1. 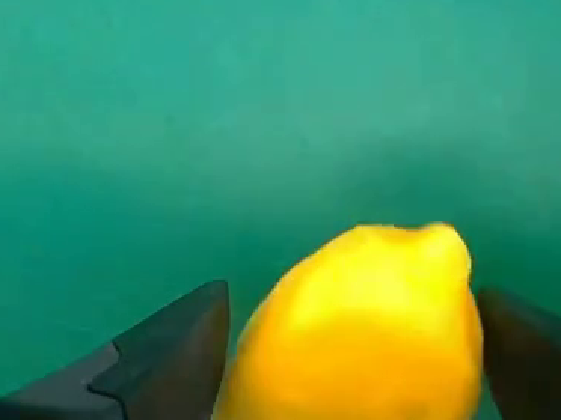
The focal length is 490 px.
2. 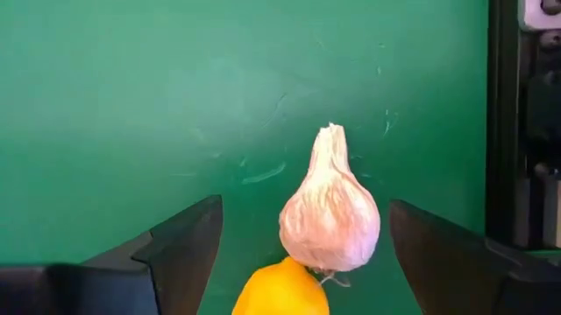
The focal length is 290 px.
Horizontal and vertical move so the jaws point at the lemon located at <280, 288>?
left by 0.011 m, down by 0.048 m

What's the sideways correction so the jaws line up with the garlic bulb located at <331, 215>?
right by 0.010 m

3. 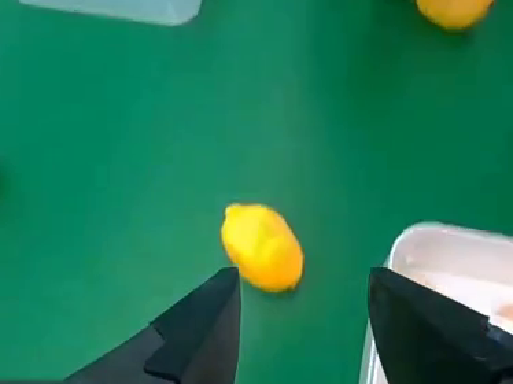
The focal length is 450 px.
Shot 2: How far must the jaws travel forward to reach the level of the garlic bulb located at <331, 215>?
0.011 m

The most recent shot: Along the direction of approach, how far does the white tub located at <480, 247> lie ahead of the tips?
0.151 m

